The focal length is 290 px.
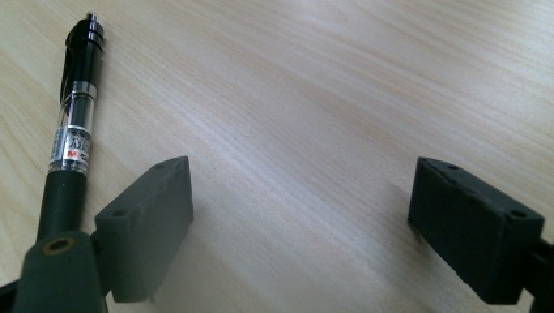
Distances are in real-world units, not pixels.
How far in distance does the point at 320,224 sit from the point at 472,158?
0.225 feet

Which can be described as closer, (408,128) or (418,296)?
(418,296)

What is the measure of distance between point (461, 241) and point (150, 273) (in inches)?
2.96

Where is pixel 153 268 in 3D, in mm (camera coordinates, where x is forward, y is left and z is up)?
(66, 29, -26)

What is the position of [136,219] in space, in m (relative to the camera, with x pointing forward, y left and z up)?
(0.059, 0.029, -0.013)

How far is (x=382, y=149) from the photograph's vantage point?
115 millimetres

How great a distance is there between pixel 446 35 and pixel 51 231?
0.194 m

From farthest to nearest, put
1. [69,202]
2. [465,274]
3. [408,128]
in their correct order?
[408,128] > [69,202] > [465,274]

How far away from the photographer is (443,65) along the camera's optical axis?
0.138 metres

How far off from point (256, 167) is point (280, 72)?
0.052 m

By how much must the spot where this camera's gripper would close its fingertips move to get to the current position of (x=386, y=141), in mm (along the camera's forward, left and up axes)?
(5, -36, 13)

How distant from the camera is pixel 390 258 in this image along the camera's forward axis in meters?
0.095

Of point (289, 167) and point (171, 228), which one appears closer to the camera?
point (171, 228)

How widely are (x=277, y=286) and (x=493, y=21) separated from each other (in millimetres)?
178

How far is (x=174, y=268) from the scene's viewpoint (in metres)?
0.093

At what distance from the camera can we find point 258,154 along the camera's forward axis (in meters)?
0.114

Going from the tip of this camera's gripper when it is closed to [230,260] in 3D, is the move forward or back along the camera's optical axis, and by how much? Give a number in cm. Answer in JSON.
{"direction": "back", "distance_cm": 1.8}

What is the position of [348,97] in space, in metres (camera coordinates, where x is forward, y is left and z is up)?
(0.129, -0.032, 0.027)

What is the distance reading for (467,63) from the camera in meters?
0.139

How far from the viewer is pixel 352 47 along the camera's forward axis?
0.474 ft

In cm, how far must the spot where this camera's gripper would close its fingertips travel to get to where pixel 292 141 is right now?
1.4

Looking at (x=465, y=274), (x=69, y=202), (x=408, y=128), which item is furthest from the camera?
(x=408, y=128)

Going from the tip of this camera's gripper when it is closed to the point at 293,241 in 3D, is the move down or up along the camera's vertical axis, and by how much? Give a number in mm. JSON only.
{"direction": "down", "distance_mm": 23}

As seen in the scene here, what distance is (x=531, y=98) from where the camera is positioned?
0.421 feet

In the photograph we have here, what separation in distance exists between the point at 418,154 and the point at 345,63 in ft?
0.186

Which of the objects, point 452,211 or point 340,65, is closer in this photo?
point 452,211

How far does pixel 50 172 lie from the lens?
0.340ft
